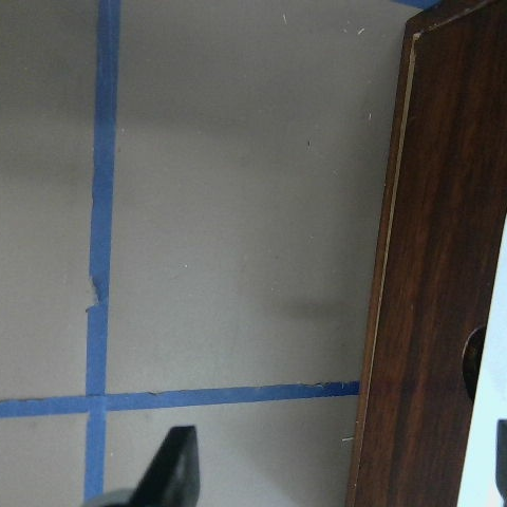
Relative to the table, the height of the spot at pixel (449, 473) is 9.7 centimetres.
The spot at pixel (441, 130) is 5.3 centimetres above the table.
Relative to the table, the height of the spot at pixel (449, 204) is 6.8 centimetres.
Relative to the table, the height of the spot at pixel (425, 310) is 6.1 centimetres.
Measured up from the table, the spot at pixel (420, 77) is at 2.3 centimetres.
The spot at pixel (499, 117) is 9.6 centimetres above the table.
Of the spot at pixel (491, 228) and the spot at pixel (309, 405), the spot at pixel (491, 228) is higher.
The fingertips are 14.1 centimetres off the table.
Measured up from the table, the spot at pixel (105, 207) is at 0.0 centimetres.
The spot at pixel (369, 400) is 1.7 centimetres above the table.
